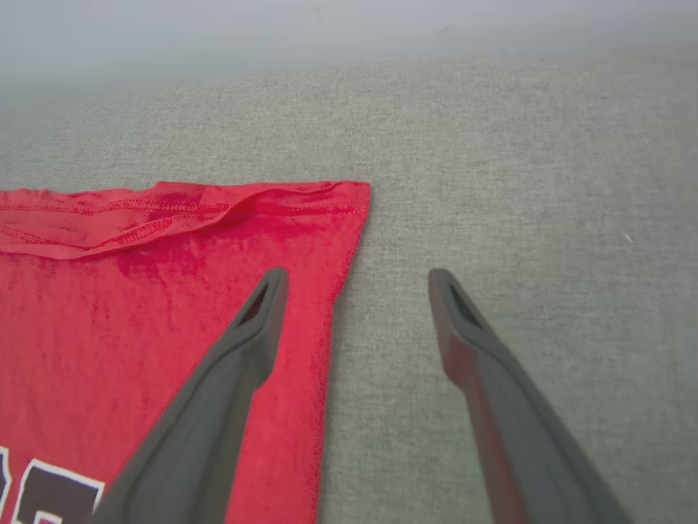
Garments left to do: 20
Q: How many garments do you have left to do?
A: 20 garments
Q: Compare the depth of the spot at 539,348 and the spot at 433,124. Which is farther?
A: Between the spot at 539,348 and the spot at 433,124, the greater distance from the camera belongs to the spot at 433,124.
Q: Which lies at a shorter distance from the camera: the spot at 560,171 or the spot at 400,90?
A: The nearer to the camera, of the spot at 560,171 and the spot at 400,90, is the spot at 560,171.
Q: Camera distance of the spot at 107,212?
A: The range from the camera to the spot at 107,212 is 8.5in.
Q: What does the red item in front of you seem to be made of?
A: It seems to be made of soft fabric.
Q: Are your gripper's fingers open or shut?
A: Open
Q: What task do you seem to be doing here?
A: I seem to be handling a red garment, perhaps to fold or straighten it.
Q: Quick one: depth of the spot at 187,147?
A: Along the camera's viewing axis, the spot at 187,147 is 9.2in out.
